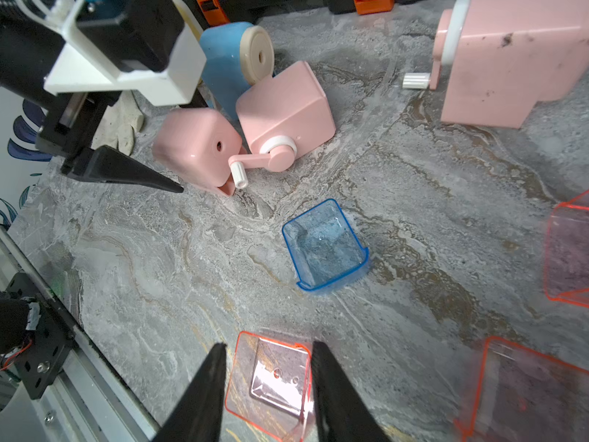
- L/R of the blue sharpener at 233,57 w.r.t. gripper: left
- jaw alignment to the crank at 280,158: 0.007 m right, then 0.031 m up
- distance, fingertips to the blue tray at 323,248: 0.129 m
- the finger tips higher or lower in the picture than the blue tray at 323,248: lower
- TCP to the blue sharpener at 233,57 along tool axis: 0.203 m
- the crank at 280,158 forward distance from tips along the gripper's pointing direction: 0.161 m
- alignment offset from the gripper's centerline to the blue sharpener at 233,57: 0.037 m left, then 0.108 m up
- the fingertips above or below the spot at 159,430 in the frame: above
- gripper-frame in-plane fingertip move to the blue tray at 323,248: 0.044 m right, then 0.031 m down
